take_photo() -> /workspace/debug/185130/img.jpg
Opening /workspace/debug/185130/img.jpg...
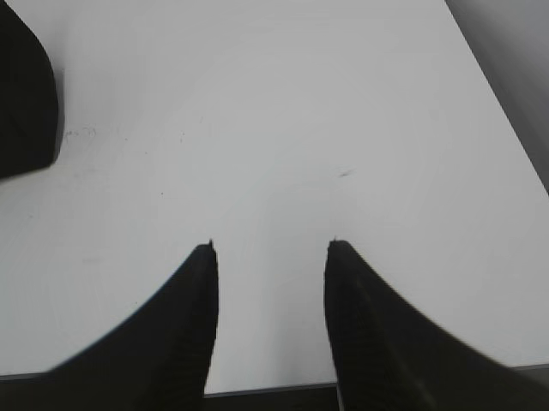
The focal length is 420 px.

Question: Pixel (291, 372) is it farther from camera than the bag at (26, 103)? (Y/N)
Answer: N.

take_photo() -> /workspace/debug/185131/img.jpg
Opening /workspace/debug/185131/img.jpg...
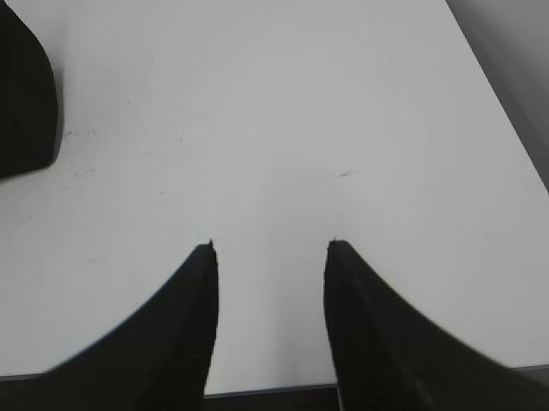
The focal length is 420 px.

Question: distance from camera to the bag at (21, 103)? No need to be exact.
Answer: 38cm.

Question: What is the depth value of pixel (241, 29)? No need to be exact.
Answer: 52cm.

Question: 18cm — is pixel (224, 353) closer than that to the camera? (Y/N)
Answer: N.

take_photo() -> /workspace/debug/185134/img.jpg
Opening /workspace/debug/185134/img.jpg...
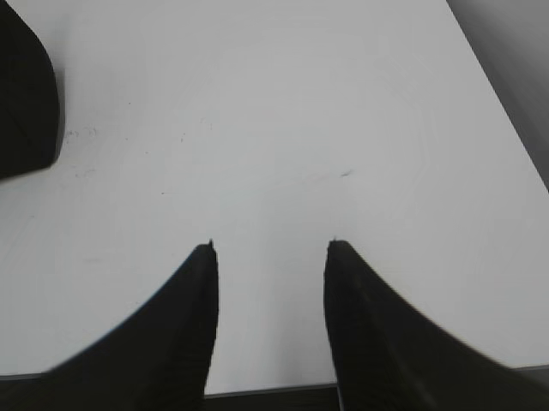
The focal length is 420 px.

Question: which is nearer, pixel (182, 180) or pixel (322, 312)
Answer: Pixel (322, 312).

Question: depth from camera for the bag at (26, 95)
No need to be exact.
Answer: 39cm.

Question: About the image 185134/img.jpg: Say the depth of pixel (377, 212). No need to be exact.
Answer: 37cm.

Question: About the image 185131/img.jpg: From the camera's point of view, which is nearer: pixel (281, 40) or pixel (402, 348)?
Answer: Pixel (402, 348).

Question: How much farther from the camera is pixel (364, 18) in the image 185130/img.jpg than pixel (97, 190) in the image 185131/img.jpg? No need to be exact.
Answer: 13cm.

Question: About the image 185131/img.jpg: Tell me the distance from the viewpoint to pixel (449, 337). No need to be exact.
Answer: 7cm.

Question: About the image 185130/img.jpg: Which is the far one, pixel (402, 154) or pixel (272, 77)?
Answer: Pixel (272, 77).

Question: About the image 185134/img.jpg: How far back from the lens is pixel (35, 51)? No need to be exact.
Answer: 43cm.

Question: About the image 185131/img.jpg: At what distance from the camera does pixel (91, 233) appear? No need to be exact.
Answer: 37cm.

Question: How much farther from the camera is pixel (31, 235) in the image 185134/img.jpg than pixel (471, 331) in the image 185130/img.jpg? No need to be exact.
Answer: 6cm.

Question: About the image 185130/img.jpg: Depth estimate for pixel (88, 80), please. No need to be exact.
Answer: 48cm.

